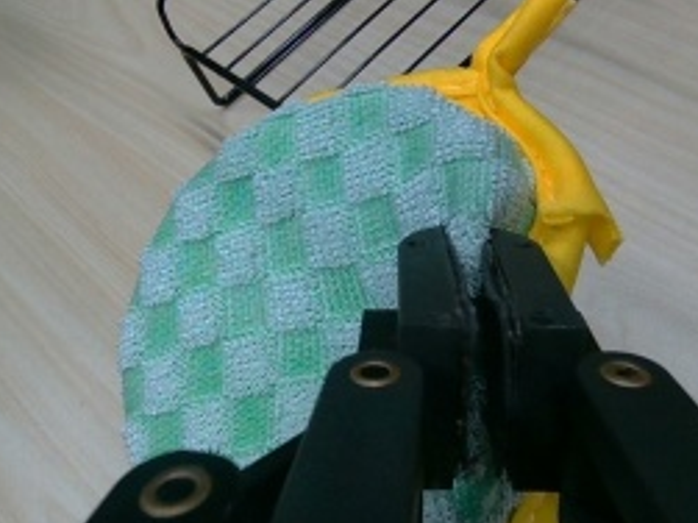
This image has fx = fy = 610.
(1) what is distance of point (31, 279) to the camera
I need it in centimetres. Round it. Leave out the unit.
Solution: 29
(2) what is distance of point (176, 399) to the camera
I need it in centimetres. Round it. Leave out the unit.
Solution: 14
(3) what is distance of point (18, 424) to the camera
I need it in centimetres. Round it. Leave out the unit.
Solution: 26
(4) what is distance of point (151, 159) to the camera
I need it in centimetres. Round it. Leave out the unit.
Solution: 31
(5) what is distance of point (307, 360) to the camera
I need it in centimetres. Round it. Leave out the unit.
Solution: 13
(6) what is distance of point (482, 254) to the camera
I need it in centimetres. Round it. Leave out the unit.
Solution: 10
(7) How far is point (482, 254) from point (471, 168)? I need it in centimetres. Round it. Leave out the unit.
Solution: 2
